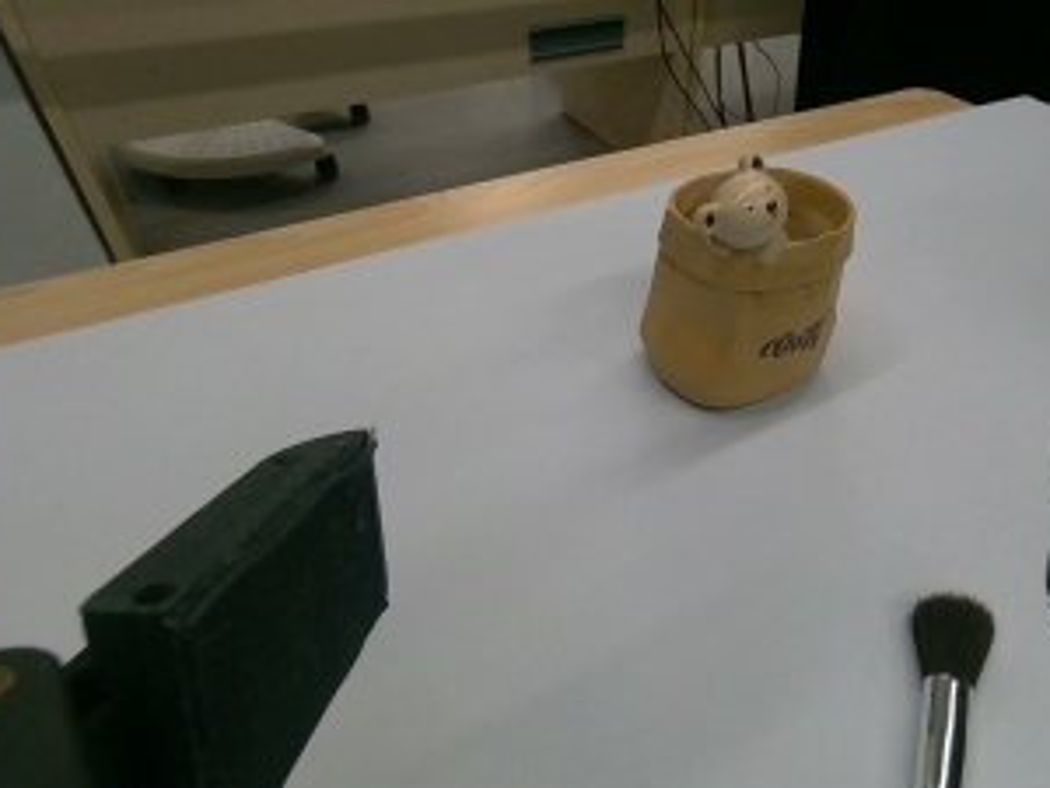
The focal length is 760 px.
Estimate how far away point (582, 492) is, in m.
0.290
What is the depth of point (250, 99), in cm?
127.3
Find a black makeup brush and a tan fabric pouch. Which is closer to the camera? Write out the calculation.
Black makeup brush: at (943, 702), depth ≈ 22.0 cm
Tan fabric pouch: at (743, 295), depth ≈ 28.8 cm
Depths: 22.0 < 28.8
Closer: black makeup brush
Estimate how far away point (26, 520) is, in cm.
27.1
